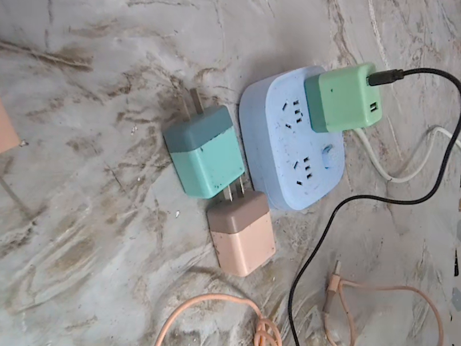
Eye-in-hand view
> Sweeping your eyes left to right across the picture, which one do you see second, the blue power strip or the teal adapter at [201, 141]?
The blue power strip.
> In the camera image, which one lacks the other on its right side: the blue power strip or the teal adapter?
The blue power strip.
